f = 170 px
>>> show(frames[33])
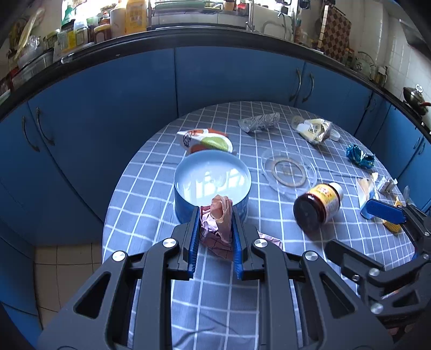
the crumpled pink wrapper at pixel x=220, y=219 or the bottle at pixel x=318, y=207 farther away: the bottle
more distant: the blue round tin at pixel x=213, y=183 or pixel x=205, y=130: pixel x=205, y=130
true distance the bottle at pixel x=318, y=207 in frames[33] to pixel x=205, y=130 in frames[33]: 168 millimetres
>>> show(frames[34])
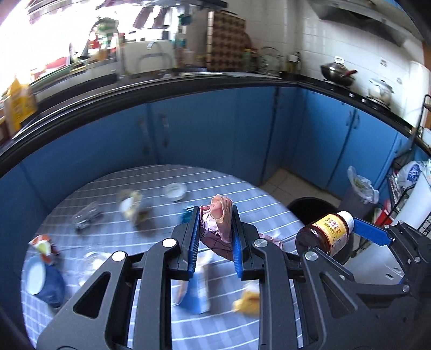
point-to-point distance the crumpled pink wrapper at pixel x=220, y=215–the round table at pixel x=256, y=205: 215 millimetres
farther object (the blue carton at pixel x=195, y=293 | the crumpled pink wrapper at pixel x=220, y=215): the blue carton
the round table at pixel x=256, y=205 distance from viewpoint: 301 millimetres
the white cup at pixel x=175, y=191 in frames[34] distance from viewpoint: 313 millimetres
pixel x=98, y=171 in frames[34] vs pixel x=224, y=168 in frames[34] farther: pixel x=224, y=168 in frames[34]
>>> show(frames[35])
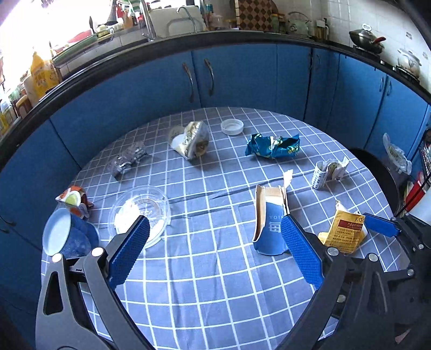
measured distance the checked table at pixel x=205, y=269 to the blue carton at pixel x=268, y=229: 77 millimetres
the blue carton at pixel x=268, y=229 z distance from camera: 159 millimetres
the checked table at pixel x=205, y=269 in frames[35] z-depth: 143 millimetres
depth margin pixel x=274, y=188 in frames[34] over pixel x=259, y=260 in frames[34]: 1159 millimetres
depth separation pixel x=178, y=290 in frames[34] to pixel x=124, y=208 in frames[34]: 91 millimetres
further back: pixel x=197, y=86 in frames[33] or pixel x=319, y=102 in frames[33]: pixel x=319, y=102 in frames[33]
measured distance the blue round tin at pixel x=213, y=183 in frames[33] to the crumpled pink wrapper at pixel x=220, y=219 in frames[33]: 54 millimetres
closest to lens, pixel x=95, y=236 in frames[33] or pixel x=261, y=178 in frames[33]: pixel x=261, y=178 in frames[33]
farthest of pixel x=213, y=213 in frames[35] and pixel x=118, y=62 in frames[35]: pixel x=118, y=62 in frames[35]
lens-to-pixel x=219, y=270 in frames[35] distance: 142 millimetres
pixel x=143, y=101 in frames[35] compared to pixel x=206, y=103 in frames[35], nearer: pixel x=143, y=101 in frames[35]
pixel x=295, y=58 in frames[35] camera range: 565 millimetres
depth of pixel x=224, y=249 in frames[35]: 156 millimetres
